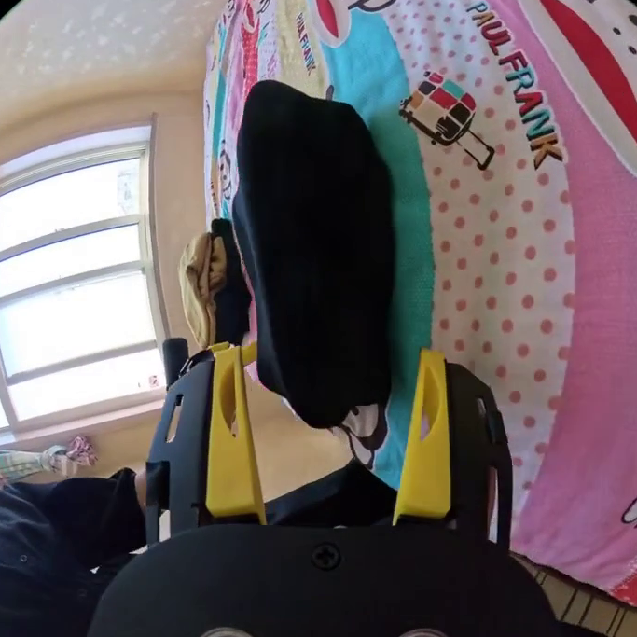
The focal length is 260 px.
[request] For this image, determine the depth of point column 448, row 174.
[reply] 15.4cm
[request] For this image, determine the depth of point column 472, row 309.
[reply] 15.5cm
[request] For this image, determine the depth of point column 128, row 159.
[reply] 123.4cm
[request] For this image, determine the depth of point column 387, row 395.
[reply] 21.7cm
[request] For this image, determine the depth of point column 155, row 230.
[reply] 121.0cm
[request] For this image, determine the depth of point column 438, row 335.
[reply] 18.2cm
